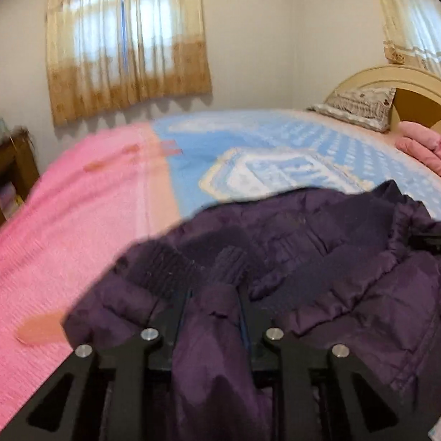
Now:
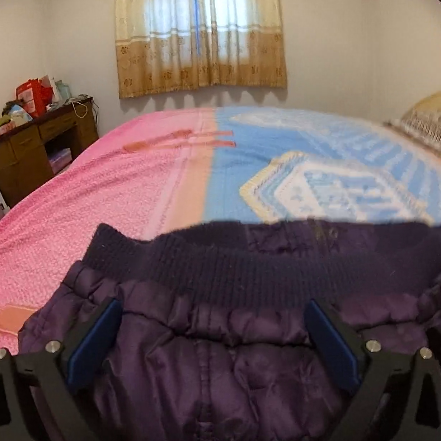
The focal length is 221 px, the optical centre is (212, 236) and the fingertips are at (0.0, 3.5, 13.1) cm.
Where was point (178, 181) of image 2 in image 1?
[146, 186]
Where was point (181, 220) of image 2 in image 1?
[164, 214]
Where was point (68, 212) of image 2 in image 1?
[58, 228]
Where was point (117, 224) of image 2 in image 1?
[111, 228]
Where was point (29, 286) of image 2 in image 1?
[45, 294]
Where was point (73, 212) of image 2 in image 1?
[64, 227]
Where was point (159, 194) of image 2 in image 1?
[135, 198]
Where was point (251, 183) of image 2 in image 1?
[206, 178]
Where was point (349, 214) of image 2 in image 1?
[289, 186]
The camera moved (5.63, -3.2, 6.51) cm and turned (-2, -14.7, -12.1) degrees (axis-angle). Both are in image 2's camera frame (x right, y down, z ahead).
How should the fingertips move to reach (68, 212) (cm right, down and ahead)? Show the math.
In image 1: (58, 228)
Lens distortion: noticeable, but triangulation still works here
Without the rotation = (58, 228) rotated by (2, 14.7, 12.1) degrees = (135, 199)
Disparity in x = 135 - 68 = 67 px
Pixels from centre = 135 - 212 = -77 px
Depth = (focal length × move right - pixels from centre × move ahead) / disparity = (221 × 5.63 - (-77) × 6.51) / 67 = (1244.23 - (-501.27)) / 67 = 1745.5 / 67 = 26.1 cm
Right of the camera ≈ -20.3 cm
Down from the camera ≈ -3.3 cm
From the fingertips = (right, down, depth) - fingertips = (-20.3, -3.3, 26.1) - (0.0, 3.5, 13.1) = (-20.3, -6.8, 13.0) cm
Between the fingers? no
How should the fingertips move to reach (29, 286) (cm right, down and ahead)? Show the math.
In image 1: (45, 294)
Lens distortion: too large to triangulate
Depth by eye ≈ 17.8 cm
Right of the camera ≈ -20.4 cm
Down from the camera ≈ 5.5 cm
From the fingertips = (right, down, depth) - fingertips = (-20.4, 5.5, 17.8) - (0.0, 3.5, 13.1) = (-20.4, 2.0, 4.7) cm
Between the fingers? no
